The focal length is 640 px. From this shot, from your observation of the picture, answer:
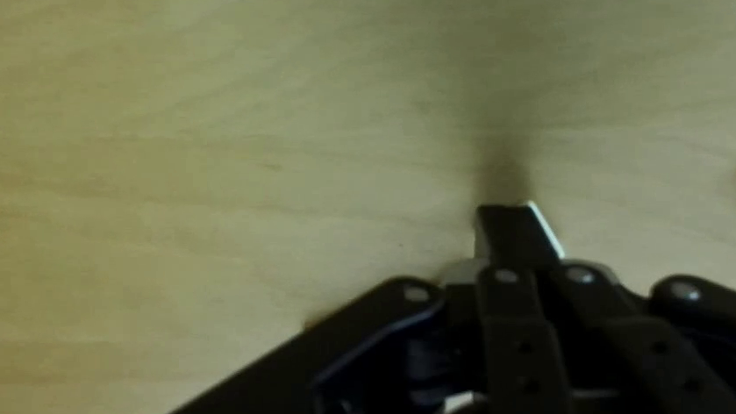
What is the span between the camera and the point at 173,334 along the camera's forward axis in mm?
208

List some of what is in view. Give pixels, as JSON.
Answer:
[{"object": "partly hidden tile", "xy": [547, 229]}]

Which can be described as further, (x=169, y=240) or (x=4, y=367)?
(x=4, y=367)

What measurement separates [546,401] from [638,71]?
96mm

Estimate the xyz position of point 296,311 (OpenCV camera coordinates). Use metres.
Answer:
(-0.021, 0.032, 0.198)

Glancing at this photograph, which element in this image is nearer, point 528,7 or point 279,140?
point 528,7

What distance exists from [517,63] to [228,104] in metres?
0.07

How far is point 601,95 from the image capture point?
154 millimetres

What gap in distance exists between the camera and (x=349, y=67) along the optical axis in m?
0.16

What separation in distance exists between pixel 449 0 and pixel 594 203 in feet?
0.22

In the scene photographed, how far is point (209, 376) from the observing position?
0.21 metres

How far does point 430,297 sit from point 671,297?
45mm

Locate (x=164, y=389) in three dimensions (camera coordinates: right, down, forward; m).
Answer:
(-0.067, 0.060, 0.220)

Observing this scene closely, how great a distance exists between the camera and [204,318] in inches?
8.00

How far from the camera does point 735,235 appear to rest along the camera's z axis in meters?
0.17

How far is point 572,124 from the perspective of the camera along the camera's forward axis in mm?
159

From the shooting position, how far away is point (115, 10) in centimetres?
15.8

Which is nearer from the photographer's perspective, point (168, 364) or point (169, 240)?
point (169, 240)
